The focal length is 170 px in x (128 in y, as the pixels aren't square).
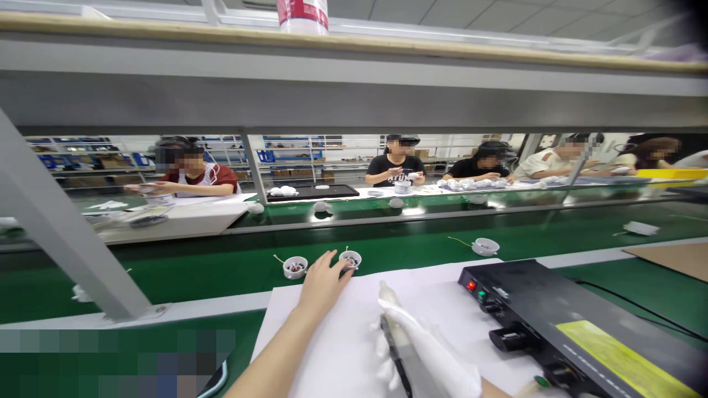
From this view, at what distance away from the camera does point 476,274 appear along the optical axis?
30.9 centimetres

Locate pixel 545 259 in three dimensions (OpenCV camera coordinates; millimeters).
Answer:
(393, 165, 354)

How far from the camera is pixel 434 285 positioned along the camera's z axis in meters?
0.346

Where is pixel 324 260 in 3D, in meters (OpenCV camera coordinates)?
(-0.063, 0.176, 0.375)

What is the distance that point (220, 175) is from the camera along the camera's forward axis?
1.147 meters

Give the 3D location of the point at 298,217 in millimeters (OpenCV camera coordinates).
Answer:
(-320, 142, 1016)

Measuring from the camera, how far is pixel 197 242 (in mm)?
622

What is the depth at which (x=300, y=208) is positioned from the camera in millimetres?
1032

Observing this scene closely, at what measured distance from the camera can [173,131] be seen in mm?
719

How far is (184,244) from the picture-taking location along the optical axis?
0.612 meters

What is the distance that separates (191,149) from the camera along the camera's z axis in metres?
1.060

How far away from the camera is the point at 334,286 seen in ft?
1.027
